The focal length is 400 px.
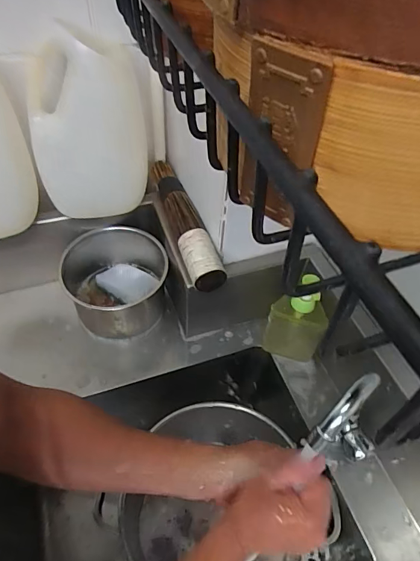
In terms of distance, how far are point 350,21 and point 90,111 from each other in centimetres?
56.5

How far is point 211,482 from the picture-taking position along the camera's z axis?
0.438 m

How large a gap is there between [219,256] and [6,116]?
0.351 metres

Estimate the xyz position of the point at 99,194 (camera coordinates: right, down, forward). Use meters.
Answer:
(-0.181, -0.141, 0.659)

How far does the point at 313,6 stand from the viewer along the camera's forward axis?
97 millimetres

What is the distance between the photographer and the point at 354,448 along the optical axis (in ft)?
1.828

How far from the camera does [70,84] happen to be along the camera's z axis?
569mm

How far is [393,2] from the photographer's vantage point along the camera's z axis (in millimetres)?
90

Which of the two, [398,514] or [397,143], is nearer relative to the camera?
[397,143]

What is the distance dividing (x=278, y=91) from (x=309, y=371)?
2.062 ft

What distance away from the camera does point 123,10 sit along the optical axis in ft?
0.939

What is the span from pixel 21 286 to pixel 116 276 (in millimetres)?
185

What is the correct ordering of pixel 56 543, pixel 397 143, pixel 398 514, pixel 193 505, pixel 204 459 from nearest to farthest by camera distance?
pixel 397 143, pixel 204 459, pixel 398 514, pixel 193 505, pixel 56 543

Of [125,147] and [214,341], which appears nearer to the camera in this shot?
[125,147]

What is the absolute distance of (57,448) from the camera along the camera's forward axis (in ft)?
1.299

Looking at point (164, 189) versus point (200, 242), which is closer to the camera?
point (200, 242)

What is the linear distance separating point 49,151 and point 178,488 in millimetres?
505

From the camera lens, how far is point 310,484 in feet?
1.283

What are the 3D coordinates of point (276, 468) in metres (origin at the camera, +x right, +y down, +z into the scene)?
(0.067, 0.189, 0.404)

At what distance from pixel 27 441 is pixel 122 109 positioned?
1.485 ft

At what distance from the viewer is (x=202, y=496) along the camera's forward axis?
17.25 inches

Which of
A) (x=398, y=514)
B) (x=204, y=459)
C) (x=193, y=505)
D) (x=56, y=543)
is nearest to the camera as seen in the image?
(x=204, y=459)

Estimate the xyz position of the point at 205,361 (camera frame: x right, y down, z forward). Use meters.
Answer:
(-0.007, 0.140, 0.690)
